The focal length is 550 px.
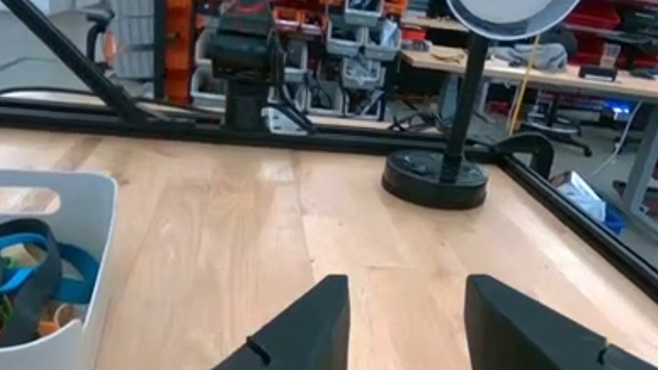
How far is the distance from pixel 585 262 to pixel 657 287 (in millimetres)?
68

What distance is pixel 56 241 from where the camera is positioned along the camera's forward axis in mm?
363

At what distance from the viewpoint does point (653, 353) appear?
394 millimetres

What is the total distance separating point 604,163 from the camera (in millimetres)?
3296

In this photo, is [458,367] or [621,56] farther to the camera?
[621,56]

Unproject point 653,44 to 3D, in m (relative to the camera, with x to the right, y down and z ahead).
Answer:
(1.796, -0.774, 2.992)

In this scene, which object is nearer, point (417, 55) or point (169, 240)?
point (169, 240)

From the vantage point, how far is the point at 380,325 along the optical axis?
39.4 cm

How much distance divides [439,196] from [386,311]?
22.8 cm

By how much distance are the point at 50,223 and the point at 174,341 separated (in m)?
0.11

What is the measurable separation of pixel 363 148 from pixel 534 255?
0.30 metres

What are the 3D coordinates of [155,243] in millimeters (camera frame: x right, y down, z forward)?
(-145, 50, 469)

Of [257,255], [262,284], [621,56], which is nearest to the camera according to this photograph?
[262,284]

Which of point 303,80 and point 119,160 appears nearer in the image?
point 119,160

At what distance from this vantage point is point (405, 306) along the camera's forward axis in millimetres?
422

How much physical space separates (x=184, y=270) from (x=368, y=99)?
6.662ft

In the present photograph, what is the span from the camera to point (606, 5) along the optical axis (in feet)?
12.48

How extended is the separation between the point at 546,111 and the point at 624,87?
1119 mm

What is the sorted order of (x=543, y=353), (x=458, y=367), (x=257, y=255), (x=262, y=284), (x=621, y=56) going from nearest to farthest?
1. (x=543, y=353)
2. (x=458, y=367)
3. (x=262, y=284)
4. (x=257, y=255)
5. (x=621, y=56)

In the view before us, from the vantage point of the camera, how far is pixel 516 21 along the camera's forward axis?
1.586 ft

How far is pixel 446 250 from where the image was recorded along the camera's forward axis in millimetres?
517

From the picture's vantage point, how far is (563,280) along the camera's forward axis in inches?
19.15

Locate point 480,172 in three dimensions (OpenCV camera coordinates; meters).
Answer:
(0.184, -0.015, 0.665)
